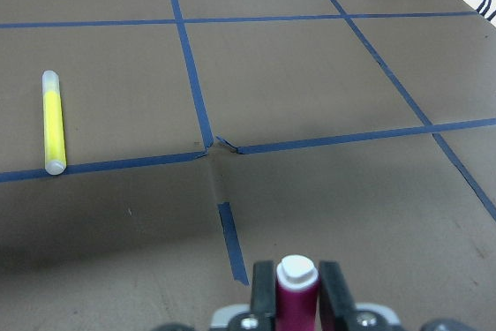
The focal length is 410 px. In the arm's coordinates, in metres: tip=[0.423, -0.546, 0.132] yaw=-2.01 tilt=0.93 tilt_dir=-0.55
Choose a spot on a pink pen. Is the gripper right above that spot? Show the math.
Pink pen: at (296, 274)
Spot straight below the gripper: (297, 290)
Gap right in the picture ~ -0.006 m
Gap up in the picture ~ -0.007 m (measured parallel to the ground, though from here the point appears above the landing spot)
Picture right, in the arm's axes = (cos(yaw), sin(yaw)) = (cos(-2.01), sin(-2.01)) = (-0.425, -0.905)
Picture up, in the arm's axes = (-sin(yaw), cos(yaw)) = (0.905, -0.425)
Move = gap right * picture right + gap up * picture up = -0.006 * (-0.425, -0.905) + (-0.007) * (0.905, -0.425) = (-0.004, 0.008) m
Target = tip + move = (0.423, -0.546) + (-0.004, 0.008) = (0.419, -0.538) m
Distance to move = sqrt((-0.004)**2 + 0.008**2) = 0.009 m
Lined up (within 0.02 m)? 0.009 < 0.02, so yes
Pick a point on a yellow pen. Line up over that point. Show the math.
Yellow pen: at (54, 137)
Spot straight below the gripper: (297, 290)
Gap right in the picture ~ -0.185 m
Gap up in the picture ~ 0.192 m
Picture right, in the arm's axes = (cos(yaw), sin(yaw)) = (cos(-2.01), sin(-2.01)) = (-0.425, -0.905)
Picture up, in the arm's axes = (-sin(yaw), cos(yaw)) = (0.905, -0.425)
Move = gap right * picture right + gap up * picture up = -0.185 * (-0.425, -0.905) + 0.192 * (0.905, -0.425) = (0.252, 0.086) m
Target = tip + move = (0.423, -0.546) + (0.252, 0.086) = (0.675, -0.460) m
Distance to move = sqrt(0.252**2 + 0.086**2) = 0.266 m
Lined up before the move (within 0.02 m)? 0.266 >= 0.02, so no
